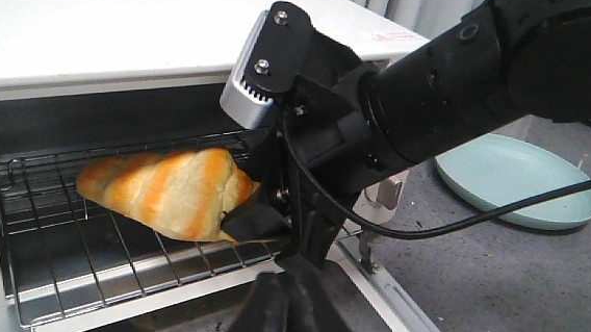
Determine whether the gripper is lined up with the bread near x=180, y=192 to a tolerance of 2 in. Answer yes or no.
no
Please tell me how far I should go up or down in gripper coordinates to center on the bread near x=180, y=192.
Move the gripper 6.3 cm down.
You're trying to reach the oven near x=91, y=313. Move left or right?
I'm going with left.
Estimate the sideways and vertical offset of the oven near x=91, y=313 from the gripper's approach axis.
It's 12.7 cm left and 14.0 cm down in the gripper's frame.
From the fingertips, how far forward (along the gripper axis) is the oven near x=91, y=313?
Looks like 18.9 cm.
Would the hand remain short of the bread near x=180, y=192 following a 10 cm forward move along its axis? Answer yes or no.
yes
